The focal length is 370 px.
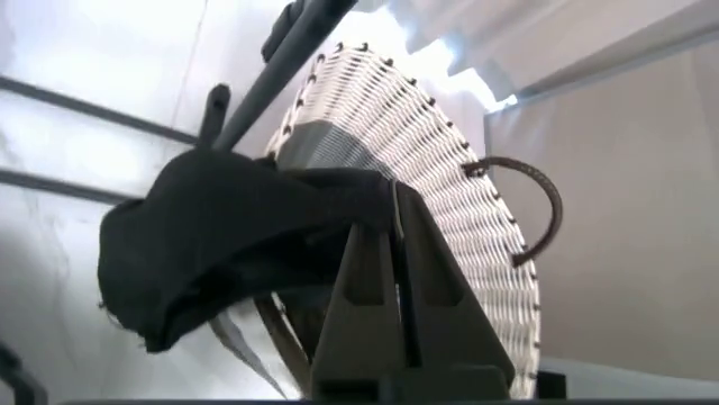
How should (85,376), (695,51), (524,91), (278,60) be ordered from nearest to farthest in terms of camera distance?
(278,60) → (85,376) → (695,51) → (524,91)

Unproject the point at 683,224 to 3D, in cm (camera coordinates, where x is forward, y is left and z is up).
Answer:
(80.3, -73.3, -5.4)

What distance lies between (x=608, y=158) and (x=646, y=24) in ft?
1.04

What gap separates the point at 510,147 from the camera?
3.789 feet

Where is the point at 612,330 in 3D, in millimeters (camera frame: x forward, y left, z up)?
(853, -609, -309)

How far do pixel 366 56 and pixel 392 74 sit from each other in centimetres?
3.8

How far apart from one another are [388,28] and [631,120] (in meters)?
0.67

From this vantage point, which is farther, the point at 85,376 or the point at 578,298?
the point at 578,298

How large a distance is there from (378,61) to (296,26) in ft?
0.53

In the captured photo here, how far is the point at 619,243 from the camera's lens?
2.897 feet

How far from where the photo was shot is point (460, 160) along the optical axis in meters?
0.46

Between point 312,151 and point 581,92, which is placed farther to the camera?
point 581,92

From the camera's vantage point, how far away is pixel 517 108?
45.97 inches

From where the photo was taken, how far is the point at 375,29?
37.94 inches

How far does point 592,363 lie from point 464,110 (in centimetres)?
78.1

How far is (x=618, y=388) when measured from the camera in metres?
0.82

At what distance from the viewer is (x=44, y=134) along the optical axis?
0.57 metres

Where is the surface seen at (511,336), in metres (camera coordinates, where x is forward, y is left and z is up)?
(0.463, -0.198, -0.175)

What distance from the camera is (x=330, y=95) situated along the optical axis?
47.1 cm

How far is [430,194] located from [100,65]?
0.60 m

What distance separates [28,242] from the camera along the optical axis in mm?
540

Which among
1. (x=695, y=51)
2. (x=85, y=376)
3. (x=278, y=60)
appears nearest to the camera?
(x=278, y=60)

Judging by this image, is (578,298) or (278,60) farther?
(578,298)
